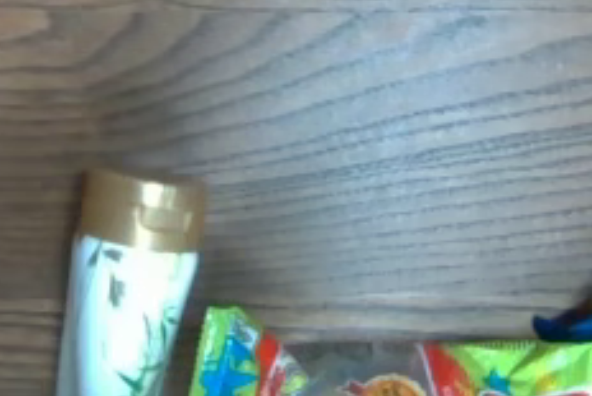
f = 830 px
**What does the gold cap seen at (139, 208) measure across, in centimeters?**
2.7 centimeters

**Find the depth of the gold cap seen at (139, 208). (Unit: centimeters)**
30.2 centimeters

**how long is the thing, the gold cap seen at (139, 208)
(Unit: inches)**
1.8 inches

